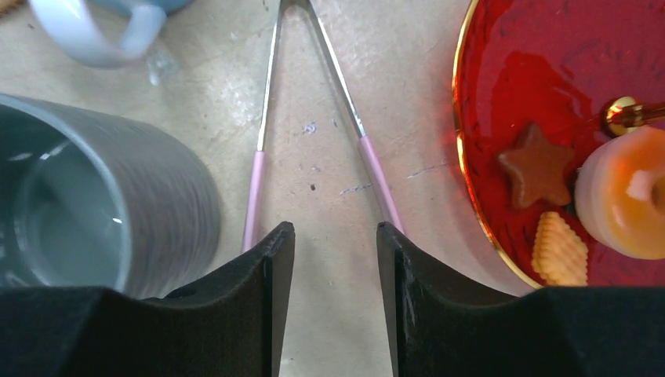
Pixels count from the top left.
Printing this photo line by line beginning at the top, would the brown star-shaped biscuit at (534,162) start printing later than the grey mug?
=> No
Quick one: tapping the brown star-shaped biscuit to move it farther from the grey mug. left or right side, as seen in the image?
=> Left
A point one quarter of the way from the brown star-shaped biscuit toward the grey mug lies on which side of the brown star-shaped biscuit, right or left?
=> Left
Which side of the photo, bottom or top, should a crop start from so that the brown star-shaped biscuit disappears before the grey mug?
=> Top
